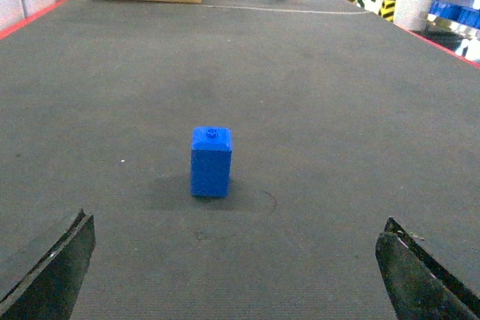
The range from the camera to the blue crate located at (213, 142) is 39.0 cm.
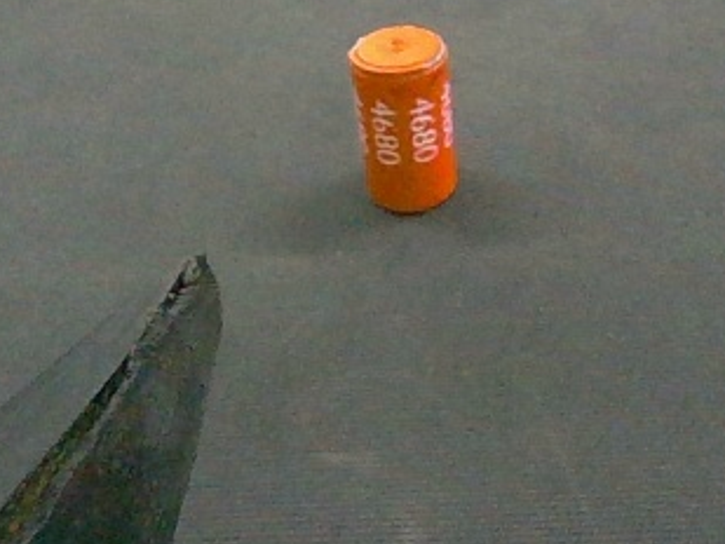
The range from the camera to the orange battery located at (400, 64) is 40.4 cm.
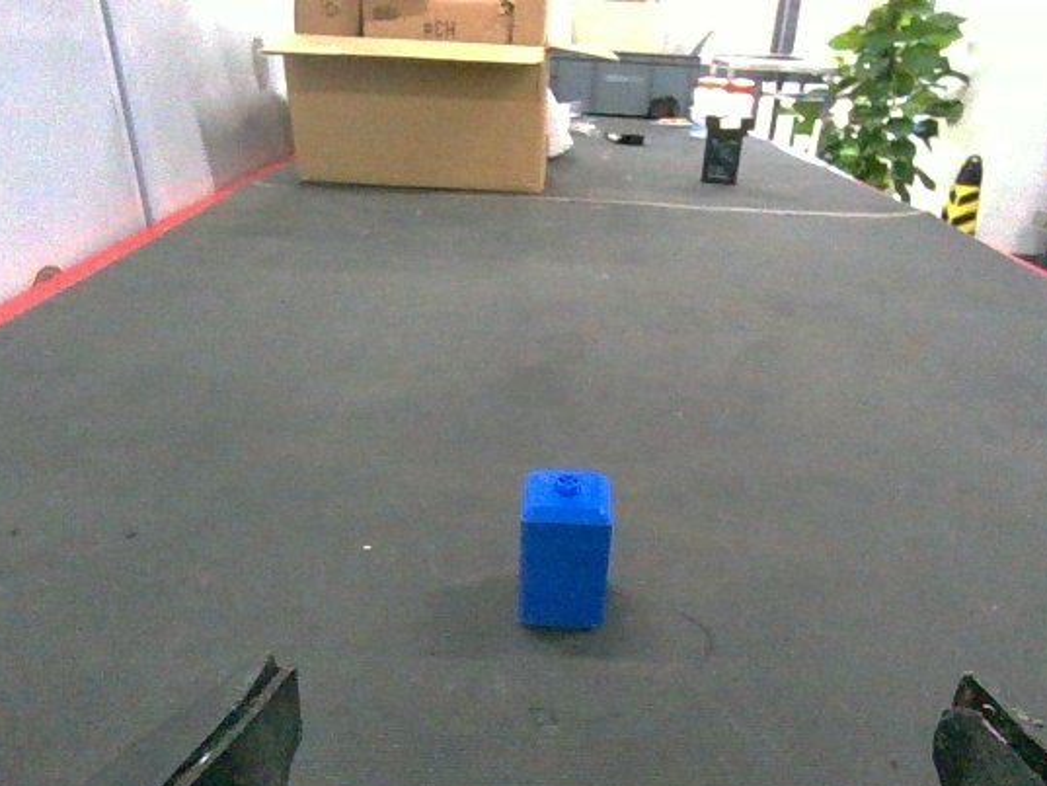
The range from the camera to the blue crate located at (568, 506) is 38.9 cm.
